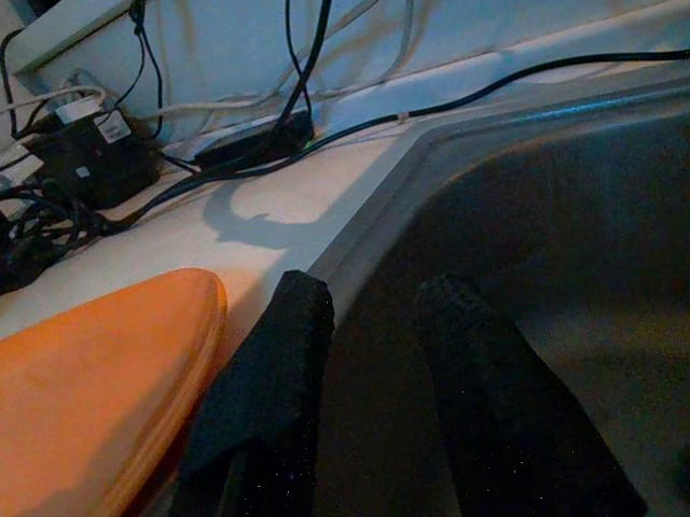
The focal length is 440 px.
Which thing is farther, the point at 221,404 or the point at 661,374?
the point at 661,374

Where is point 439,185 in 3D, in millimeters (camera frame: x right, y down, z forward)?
(61, -43, 277)

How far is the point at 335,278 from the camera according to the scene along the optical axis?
212 mm

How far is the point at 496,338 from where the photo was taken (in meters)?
0.072

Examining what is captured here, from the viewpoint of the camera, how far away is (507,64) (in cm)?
36.4

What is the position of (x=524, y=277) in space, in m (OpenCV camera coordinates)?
(0.130, 0.019, 0.310)

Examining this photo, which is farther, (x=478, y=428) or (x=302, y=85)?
(x=302, y=85)

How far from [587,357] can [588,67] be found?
0.222 metres

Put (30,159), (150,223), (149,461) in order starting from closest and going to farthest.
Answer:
(149,461) → (150,223) → (30,159)

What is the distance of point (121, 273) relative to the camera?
34.5 cm

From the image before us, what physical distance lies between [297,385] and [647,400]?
1.010 ft

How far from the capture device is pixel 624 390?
0.947 feet

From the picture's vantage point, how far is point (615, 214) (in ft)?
0.934

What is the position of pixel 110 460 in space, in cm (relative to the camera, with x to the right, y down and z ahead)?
(-7.2, 6.4, 13.0)

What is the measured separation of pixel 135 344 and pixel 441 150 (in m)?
0.238

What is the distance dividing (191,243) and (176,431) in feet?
0.745

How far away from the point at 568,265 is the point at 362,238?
168 millimetres

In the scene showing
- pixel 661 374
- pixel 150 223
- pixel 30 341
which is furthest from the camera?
pixel 150 223

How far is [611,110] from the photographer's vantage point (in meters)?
0.273

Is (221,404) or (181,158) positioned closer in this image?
(221,404)

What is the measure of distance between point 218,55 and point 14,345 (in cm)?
36.4

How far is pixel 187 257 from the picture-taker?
0.321m

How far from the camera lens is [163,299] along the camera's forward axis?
0.221m
